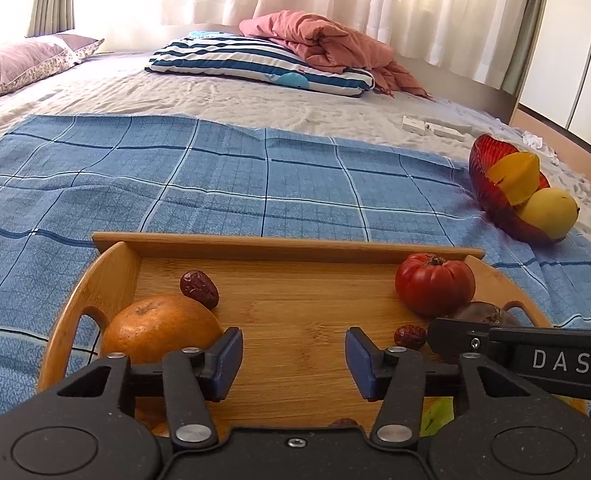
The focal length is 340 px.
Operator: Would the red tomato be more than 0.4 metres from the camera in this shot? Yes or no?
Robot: No.
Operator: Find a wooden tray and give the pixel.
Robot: column 289, row 243
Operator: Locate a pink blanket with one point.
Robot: column 321, row 40
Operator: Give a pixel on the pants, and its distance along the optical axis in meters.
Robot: No pants in view, so I can't say.
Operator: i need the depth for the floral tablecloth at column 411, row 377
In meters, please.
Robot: I don't see any floral tablecloth in this image.
